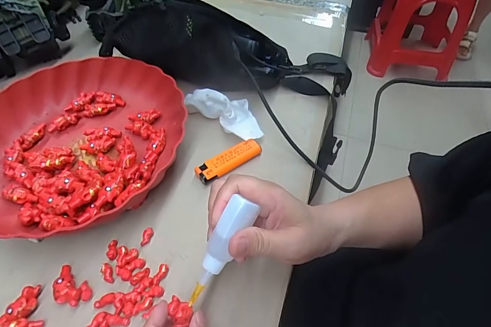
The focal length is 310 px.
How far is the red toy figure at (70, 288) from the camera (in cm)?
27.4
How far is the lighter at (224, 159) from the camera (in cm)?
36.2
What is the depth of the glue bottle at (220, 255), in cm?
23.9
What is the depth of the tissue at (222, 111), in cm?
39.7
